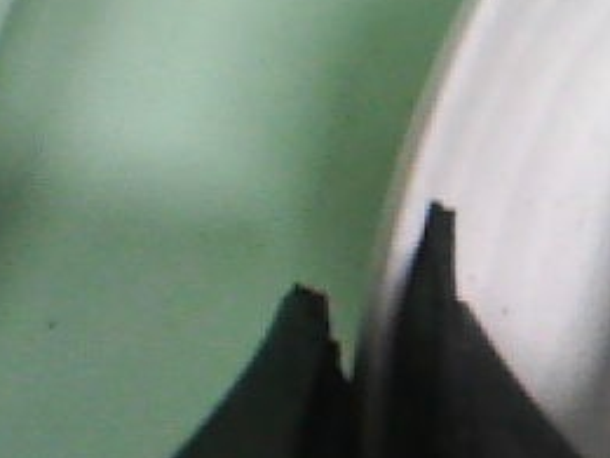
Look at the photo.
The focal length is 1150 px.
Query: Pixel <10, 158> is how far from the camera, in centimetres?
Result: 13.9 cm
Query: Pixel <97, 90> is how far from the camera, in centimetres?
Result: 14.5 cm
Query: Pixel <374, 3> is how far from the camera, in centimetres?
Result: 16.5 cm
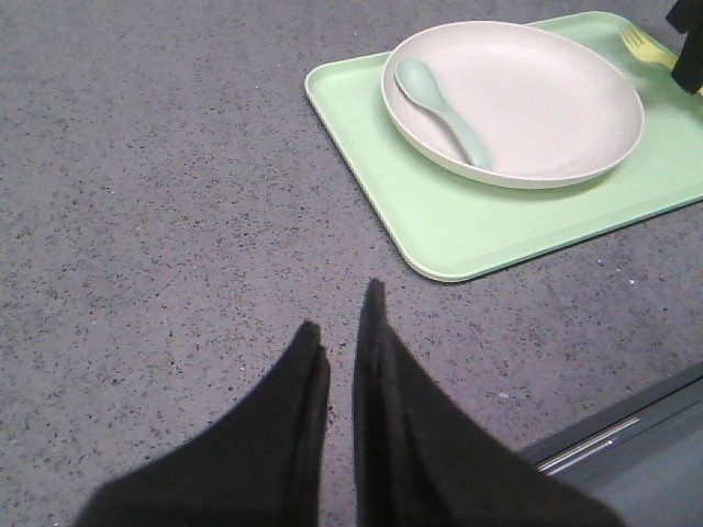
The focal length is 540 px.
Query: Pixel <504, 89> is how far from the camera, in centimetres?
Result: 51.7 cm
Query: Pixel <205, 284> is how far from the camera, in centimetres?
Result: 36.6 cm
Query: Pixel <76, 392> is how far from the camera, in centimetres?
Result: 31.5 cm
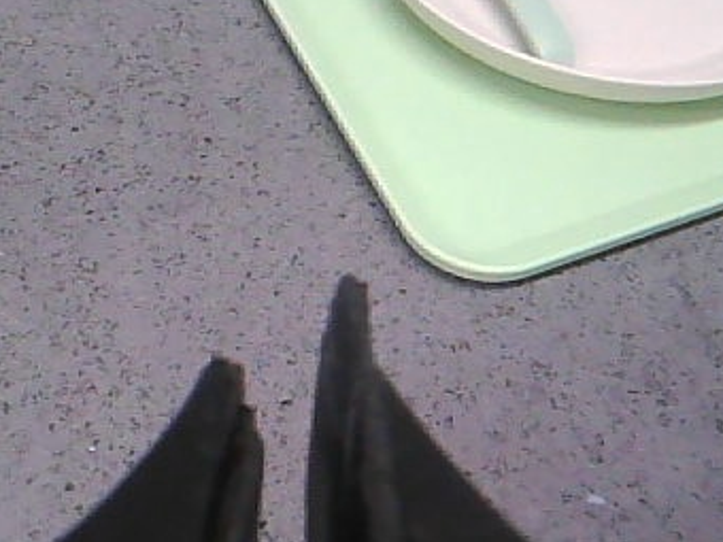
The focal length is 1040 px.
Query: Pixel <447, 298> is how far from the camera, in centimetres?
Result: 37.6 cm
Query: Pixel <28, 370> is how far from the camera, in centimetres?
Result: 34.5 cm
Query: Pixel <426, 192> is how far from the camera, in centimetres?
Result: 40.1 cm
